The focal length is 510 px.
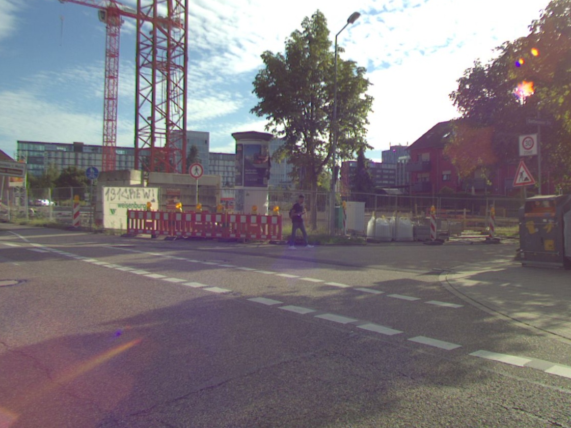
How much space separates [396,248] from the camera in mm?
17508

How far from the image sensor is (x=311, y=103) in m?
21.9

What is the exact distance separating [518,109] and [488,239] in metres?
6.61

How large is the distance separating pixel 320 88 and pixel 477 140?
28.7ft

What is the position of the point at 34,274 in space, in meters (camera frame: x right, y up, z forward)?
(-4.44, -1.03, 9.52)

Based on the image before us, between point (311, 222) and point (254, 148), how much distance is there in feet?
13.4

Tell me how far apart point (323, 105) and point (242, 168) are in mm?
4515

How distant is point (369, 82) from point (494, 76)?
24.9ft

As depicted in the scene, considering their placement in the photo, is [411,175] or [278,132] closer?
[278,132]

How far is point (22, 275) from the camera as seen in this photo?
9.42 meters

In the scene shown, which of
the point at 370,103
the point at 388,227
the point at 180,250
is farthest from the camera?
the point at 388,227

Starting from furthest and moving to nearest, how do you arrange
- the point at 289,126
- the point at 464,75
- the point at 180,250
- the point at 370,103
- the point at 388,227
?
the point at 464,75, the point at 388,227, the point at 370,103, the point at 289,126, the point at 180,250

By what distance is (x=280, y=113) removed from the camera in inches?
776

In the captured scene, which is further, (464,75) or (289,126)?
(464,75)

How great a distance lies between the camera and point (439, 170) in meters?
66.0

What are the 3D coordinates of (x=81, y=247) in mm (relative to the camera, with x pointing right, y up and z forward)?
(-6136, -950, 16024)

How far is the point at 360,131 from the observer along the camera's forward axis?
22.4 m

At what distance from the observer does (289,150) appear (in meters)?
21.0

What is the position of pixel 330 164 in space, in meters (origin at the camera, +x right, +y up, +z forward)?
(2.05, 2.17, 22.52)

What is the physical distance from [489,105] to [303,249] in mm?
13894

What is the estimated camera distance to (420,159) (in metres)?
71.0

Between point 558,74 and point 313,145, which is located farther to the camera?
point 313,145

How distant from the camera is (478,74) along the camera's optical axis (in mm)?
26599
